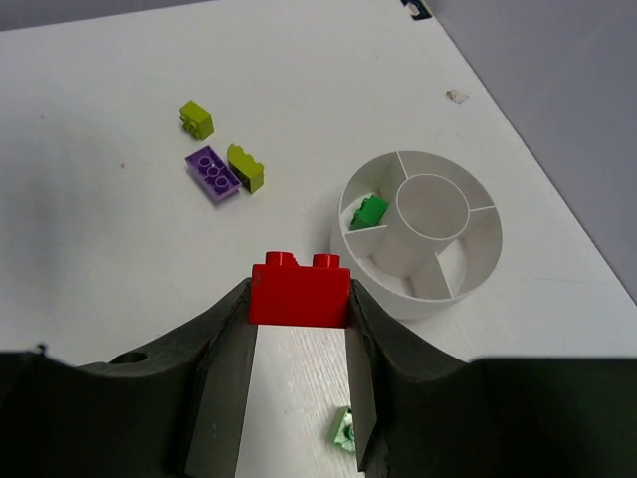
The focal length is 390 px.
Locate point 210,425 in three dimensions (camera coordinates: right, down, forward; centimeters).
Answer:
(-2.3, 3.8, 8.2)

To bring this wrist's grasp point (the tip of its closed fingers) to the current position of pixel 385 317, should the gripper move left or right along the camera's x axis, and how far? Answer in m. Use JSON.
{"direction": "right", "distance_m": 0.024}

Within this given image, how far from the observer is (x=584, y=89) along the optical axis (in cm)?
42.1

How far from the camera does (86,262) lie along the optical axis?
390 mm

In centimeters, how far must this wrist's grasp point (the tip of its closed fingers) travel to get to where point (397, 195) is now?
19.3

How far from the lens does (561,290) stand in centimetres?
43.4

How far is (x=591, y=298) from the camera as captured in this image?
1.425ft

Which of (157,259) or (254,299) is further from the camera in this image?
(157,259)

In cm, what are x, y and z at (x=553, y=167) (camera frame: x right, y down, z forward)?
(29.6, -9.7, 48.6)

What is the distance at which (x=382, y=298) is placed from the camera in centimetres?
32.9

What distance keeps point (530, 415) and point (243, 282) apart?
0.117 metres

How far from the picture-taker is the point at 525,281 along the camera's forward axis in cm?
43.4

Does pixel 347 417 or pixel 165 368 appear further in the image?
pixel 347 417

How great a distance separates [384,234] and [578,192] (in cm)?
28.9

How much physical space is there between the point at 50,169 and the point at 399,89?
1.445 feet

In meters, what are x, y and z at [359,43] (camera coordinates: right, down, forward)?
(0.059, -0.291, 0.559)

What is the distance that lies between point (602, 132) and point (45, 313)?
59.9 centimetres

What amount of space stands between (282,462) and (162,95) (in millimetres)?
438

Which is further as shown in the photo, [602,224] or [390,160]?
[602,224]

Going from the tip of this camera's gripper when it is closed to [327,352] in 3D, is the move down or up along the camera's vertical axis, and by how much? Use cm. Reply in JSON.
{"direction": "down", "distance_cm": 8.8}

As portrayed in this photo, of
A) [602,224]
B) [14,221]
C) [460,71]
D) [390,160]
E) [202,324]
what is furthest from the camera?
[460,71]

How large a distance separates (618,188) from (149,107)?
1.797 feet

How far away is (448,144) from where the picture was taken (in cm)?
50.1

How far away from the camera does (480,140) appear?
0.508 metres

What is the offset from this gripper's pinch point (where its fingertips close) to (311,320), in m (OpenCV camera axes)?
(0.004, 0.007, -0.025)

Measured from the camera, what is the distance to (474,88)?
21.52 inches

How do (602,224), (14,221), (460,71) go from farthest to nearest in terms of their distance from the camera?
(460,71), (602,224), (14,221)
